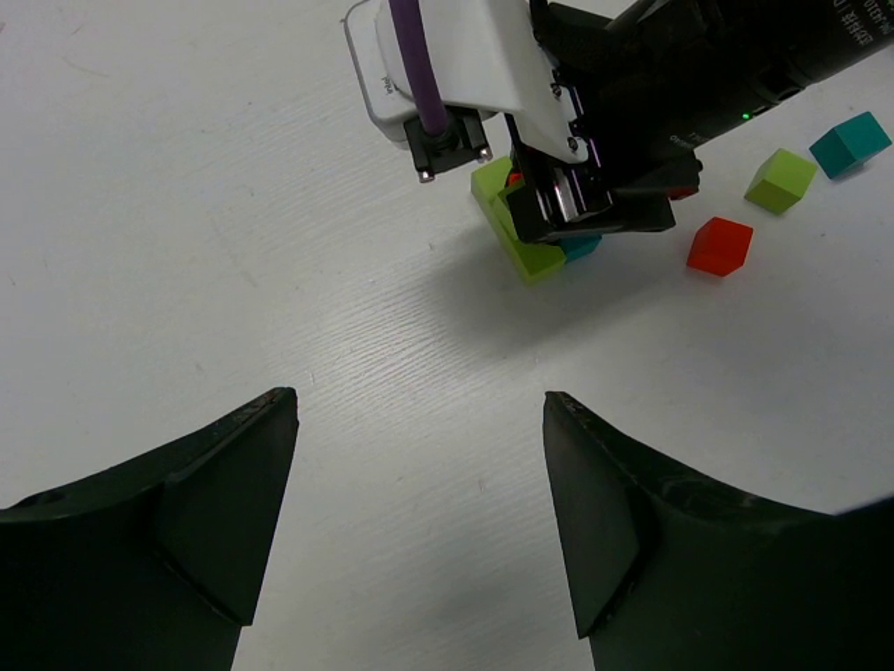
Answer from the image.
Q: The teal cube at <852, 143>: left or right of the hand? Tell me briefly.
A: Relative to my fingers, the teal cube at <852, 143> is on my right.
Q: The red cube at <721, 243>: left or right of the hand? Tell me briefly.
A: Relative to my fingers, the red cube at <721, 243> is on my right.
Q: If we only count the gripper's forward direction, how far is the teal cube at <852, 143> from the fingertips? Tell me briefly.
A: The approach depth from the fingertips to the teal cube at <852, 143> is about 0.220 metres.
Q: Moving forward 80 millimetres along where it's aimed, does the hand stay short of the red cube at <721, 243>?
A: yes
